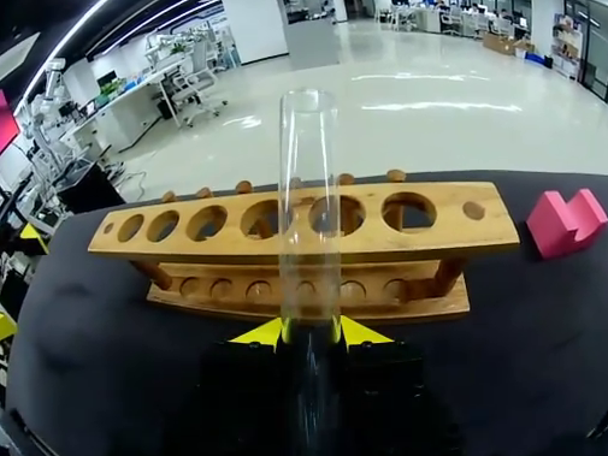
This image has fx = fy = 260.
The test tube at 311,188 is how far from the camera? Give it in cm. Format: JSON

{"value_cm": 8.7}

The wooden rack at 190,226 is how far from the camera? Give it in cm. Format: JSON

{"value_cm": 11.7}

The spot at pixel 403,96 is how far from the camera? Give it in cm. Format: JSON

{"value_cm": 204.9}

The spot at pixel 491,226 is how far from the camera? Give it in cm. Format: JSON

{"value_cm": 8.0}

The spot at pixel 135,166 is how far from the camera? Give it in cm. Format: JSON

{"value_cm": 230.7}

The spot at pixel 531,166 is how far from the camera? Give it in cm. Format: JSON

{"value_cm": 122.5}

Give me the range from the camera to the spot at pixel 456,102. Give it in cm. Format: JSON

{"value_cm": 187.1}

